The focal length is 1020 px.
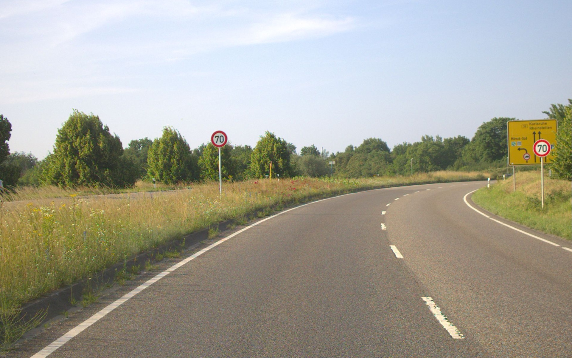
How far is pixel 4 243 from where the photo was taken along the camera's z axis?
12.2m

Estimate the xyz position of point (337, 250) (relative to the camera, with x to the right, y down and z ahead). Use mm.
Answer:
(1043, 1467, 20144)

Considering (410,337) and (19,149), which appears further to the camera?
(19,149)

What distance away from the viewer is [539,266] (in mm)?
17134

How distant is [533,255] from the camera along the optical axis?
19249 mm

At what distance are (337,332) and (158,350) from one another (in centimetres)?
198

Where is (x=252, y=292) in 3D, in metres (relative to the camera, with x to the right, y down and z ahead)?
(-0.41, 1.50, 13.22)

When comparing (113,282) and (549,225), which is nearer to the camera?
(113,282)

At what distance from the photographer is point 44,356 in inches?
330

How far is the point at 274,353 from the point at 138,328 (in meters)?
1.84

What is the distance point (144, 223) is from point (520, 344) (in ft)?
37.9

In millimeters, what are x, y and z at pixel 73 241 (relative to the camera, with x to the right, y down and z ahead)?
(-2988, 922, 14447)

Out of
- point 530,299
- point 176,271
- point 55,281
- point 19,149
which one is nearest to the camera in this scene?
point 55,281

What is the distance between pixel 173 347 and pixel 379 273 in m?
7.10

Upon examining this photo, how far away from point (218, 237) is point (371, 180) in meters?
54.0

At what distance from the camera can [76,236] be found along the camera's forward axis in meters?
14.7

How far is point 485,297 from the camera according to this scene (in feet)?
41.9

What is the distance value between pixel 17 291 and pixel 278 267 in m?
6.20

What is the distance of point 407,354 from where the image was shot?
8.76 meters

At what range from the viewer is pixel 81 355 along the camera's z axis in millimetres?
8607

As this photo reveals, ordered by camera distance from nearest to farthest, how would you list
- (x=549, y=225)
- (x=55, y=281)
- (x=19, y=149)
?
(x=55, y=281) < (x=549, y=225) < (x=19, y=149)

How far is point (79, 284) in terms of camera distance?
40.3 feet

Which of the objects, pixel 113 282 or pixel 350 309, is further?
pixel 113 282
